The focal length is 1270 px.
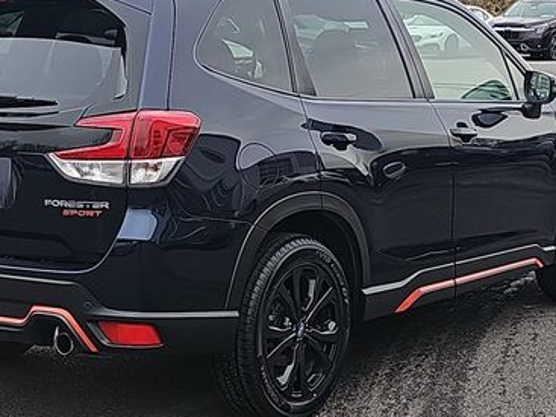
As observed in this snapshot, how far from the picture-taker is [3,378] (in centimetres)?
552

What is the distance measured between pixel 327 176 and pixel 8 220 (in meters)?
1.26

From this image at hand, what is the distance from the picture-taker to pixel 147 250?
434cm

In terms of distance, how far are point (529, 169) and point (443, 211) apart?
0.82 metres

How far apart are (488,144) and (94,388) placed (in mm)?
2128

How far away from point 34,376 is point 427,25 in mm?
2434

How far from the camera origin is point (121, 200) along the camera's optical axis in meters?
4.33

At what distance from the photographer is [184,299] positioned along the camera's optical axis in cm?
444

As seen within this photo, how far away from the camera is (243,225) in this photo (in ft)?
15.0

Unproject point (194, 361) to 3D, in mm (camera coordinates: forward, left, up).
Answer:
(5725, 375, -689)

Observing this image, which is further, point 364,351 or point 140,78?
point 364,351

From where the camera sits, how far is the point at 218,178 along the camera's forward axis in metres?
4.48

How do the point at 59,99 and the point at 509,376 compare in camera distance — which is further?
the point at 509,376

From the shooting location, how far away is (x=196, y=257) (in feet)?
14.6

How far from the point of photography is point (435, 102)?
18.8 feet

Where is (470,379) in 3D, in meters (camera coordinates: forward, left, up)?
(5.53, -0.82, -0.73)

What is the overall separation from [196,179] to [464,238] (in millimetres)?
1811

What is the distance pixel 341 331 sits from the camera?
5.11 meters

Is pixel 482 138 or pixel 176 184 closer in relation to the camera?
pixel 176 184

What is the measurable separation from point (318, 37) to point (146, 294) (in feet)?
4.91

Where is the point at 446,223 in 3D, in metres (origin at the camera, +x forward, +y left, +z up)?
(5.67, -0.74, -0.07)
